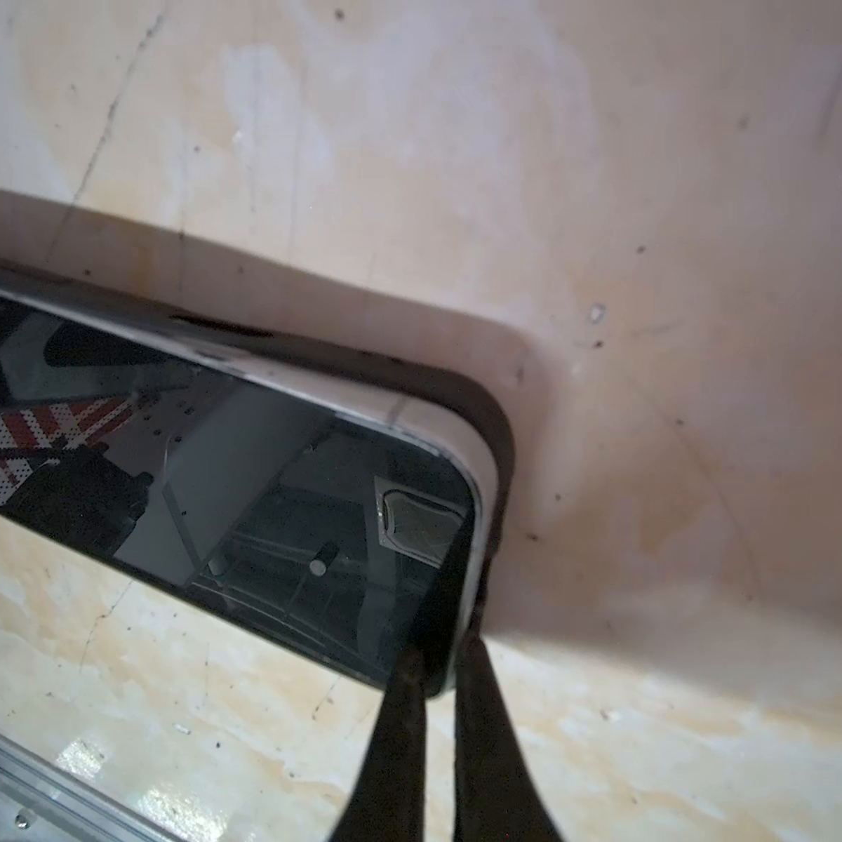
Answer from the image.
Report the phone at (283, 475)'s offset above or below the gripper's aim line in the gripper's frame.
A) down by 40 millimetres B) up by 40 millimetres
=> B) up by 40 millimetres
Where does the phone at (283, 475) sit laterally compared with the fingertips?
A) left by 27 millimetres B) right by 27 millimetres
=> A) left by 27 millimetres
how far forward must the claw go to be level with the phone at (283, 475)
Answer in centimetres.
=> 0.9 centimetres
